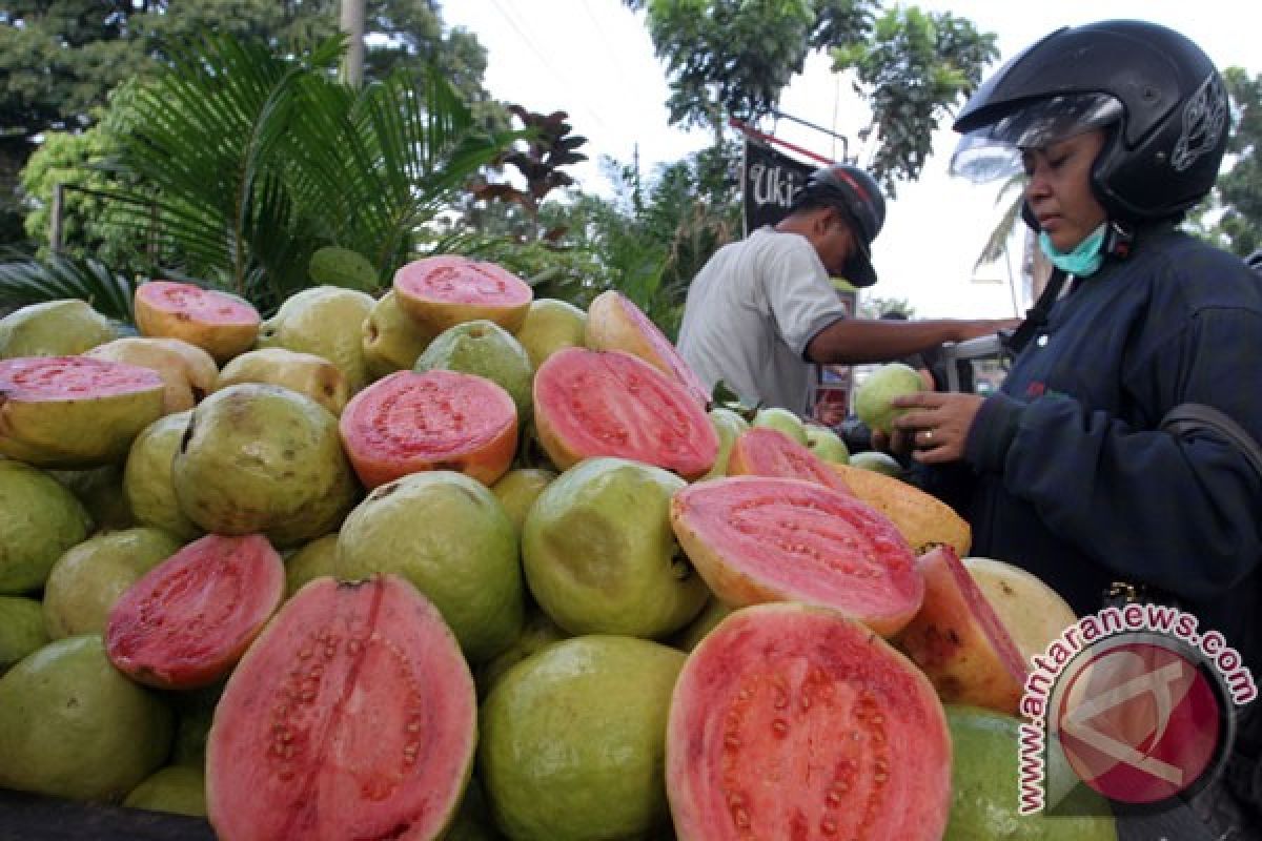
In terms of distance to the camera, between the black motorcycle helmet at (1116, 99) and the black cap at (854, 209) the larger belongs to the black cap.
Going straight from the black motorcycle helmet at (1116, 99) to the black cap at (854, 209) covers 0.90 m.
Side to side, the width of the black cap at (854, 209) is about 0.18 m.
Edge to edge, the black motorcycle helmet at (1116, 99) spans 0.23 m.
